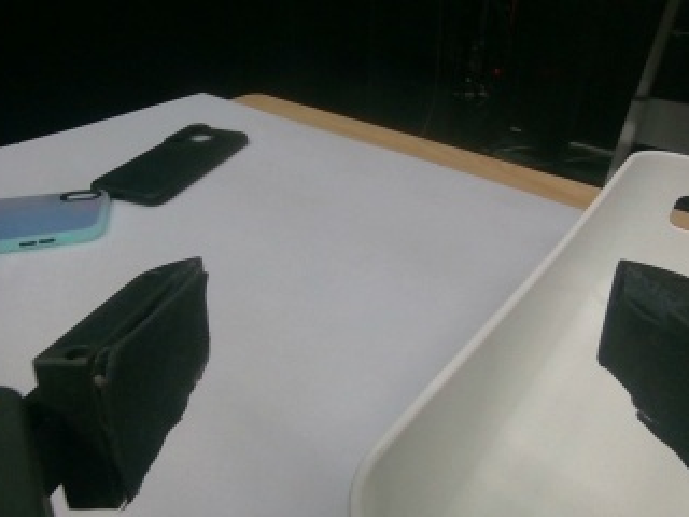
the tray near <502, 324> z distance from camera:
15.7 centimeters
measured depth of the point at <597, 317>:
28.0 centimeters
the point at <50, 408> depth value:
6.3 centimeters
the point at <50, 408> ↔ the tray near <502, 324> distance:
13.2 centimeters
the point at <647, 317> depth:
7.6 centimeters
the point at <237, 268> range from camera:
33.4 centimeters
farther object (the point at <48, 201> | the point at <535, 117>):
The point at <535, 117>
